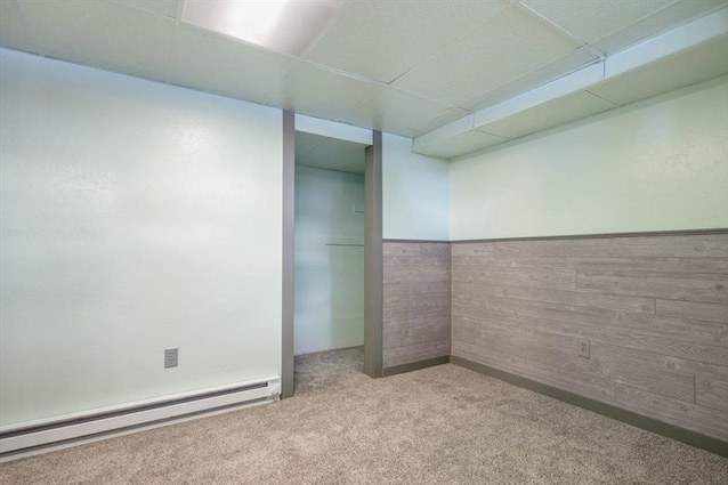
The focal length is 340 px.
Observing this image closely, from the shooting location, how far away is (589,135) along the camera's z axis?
2.54 meters

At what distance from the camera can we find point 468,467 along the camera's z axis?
1806mm

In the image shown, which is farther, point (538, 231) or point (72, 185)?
point (538, 231)

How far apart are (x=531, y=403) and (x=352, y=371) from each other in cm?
158

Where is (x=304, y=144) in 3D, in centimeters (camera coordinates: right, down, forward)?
(-57, -94, 327)

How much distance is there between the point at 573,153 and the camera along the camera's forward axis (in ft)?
8.70

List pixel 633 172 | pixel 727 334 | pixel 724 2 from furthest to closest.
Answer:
1. pixel 633 172
2. pixel 727 334
3. pixel 724 2

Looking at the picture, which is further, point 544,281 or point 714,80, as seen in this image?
point 544,281

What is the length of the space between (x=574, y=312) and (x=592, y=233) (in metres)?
0.61

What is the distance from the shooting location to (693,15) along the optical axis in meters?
1.66

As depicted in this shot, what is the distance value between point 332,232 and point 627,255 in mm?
2927

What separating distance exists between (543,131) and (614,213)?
895 mm

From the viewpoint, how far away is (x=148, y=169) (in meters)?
2.30

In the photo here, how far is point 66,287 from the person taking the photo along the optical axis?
2.06 m

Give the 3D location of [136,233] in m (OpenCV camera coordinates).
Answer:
(-1.51, -0.06, 2.26)

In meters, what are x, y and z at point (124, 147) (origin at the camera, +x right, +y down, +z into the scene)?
(-1.57, -0.62, 2.23)

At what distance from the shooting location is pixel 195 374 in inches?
94.8

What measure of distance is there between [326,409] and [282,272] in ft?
3.57

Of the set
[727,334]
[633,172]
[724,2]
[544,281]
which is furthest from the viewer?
[544,281]

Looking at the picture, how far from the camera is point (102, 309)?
2148mm

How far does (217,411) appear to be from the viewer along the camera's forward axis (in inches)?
95.5

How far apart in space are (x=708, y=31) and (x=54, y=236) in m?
3.70

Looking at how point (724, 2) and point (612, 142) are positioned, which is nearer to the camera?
point (724, 2)
